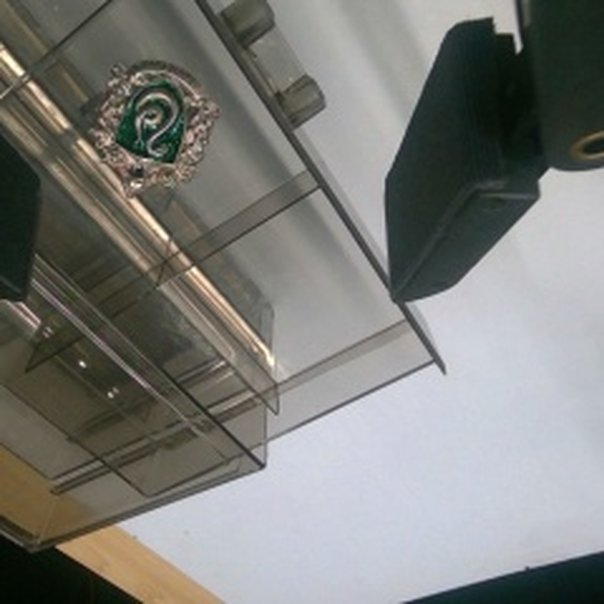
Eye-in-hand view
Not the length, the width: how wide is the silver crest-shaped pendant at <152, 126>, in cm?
3.5 cm.
